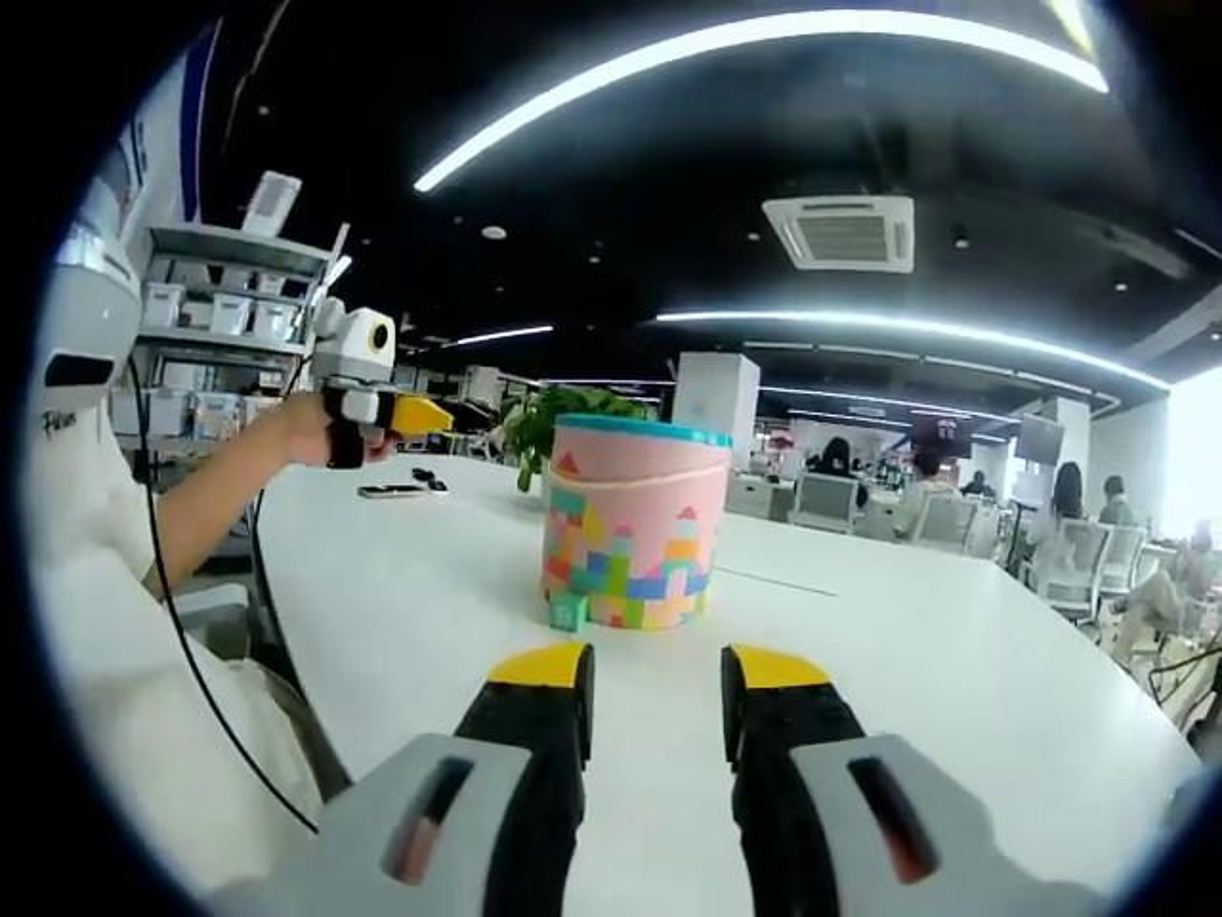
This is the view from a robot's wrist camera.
in camera coordinates (x right, y up, z backward), what is the position of the plant? use cm.
(-24.4, 10.0, -84.2)
Locate the phone in 3D relative to the camera. Output x, y, z in cm, where the axes are x right, y up, z backward.
(-59.1, -5.9, -75.0)
